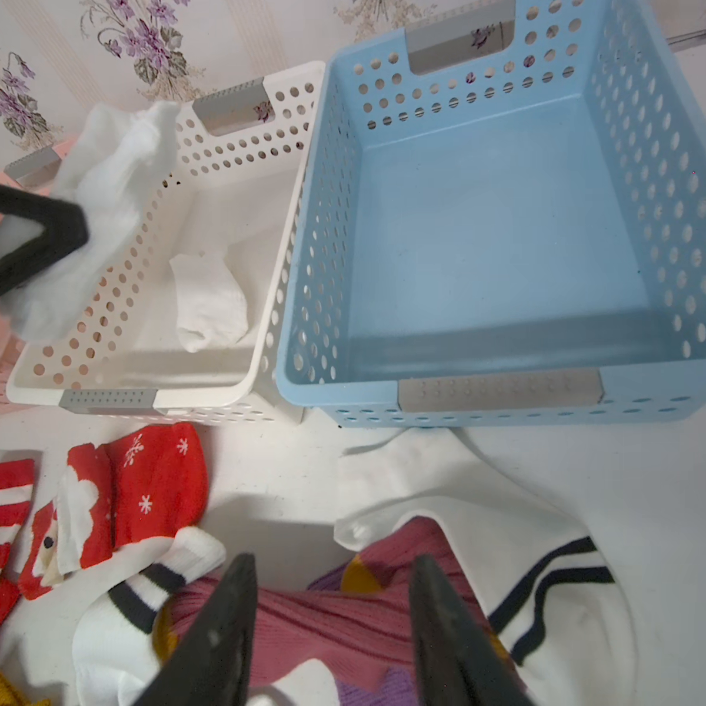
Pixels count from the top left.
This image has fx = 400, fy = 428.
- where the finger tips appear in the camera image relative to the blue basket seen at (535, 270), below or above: Below.
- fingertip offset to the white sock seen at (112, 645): Left 117 mm, down 142 mm, forward 62 mm.
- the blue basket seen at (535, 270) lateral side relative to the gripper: Right.
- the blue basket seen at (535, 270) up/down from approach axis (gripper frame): Up 12 mm.
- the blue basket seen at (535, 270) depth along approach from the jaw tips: 207 mm.
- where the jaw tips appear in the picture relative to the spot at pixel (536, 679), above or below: Above.
